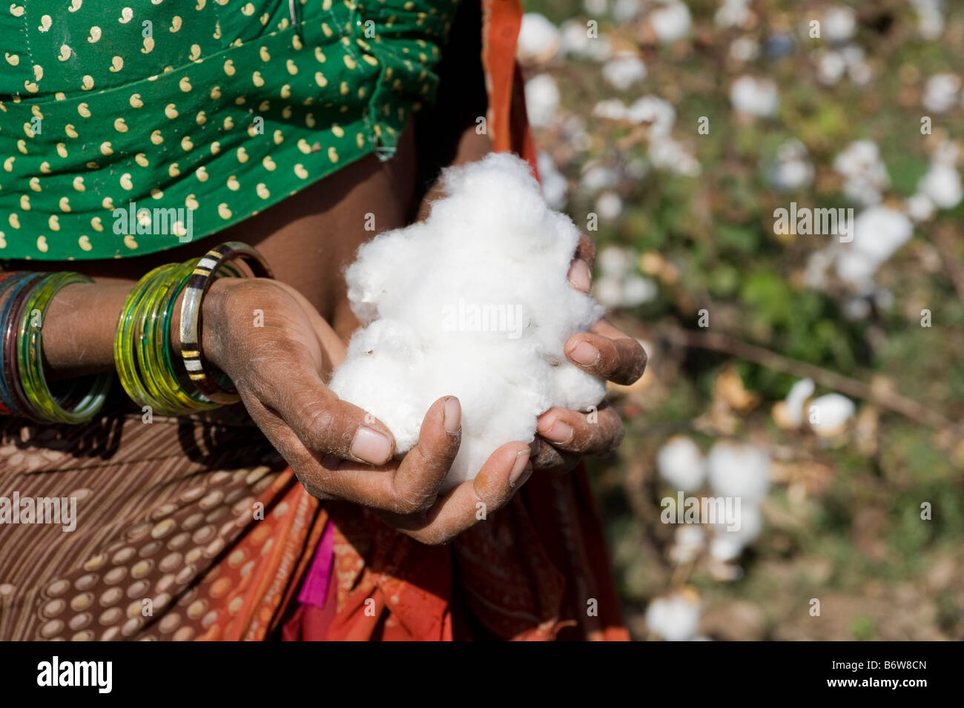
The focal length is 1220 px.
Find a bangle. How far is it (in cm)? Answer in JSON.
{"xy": [196, 318], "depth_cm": 50.5}
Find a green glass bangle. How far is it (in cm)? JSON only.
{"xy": [154, 344], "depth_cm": 50.8}
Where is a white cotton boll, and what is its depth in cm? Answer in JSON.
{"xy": [469, 315], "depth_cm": 51.4}
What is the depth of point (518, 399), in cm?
52.1
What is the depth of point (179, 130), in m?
0.524
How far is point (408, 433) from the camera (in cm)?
49.2
